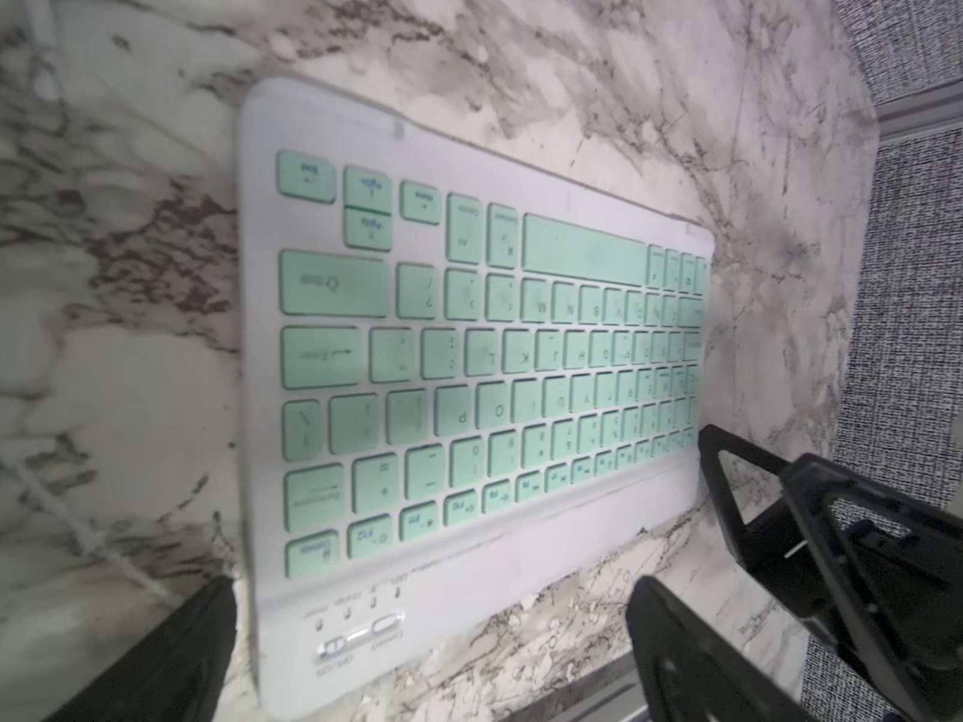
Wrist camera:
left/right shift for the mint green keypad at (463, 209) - right by 0.012 m
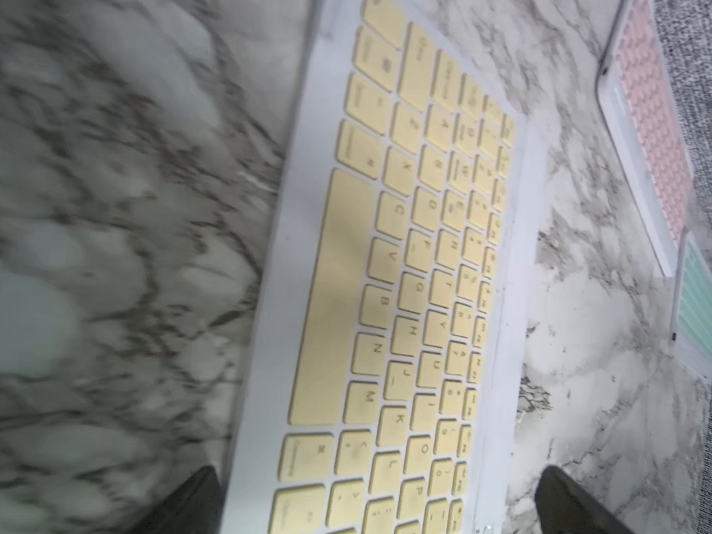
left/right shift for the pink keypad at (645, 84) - right by 0.203 m
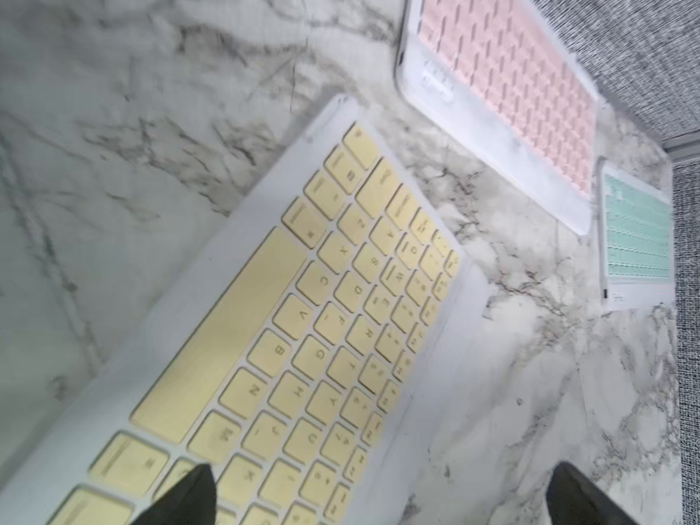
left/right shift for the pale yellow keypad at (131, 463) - left by 0.082 m
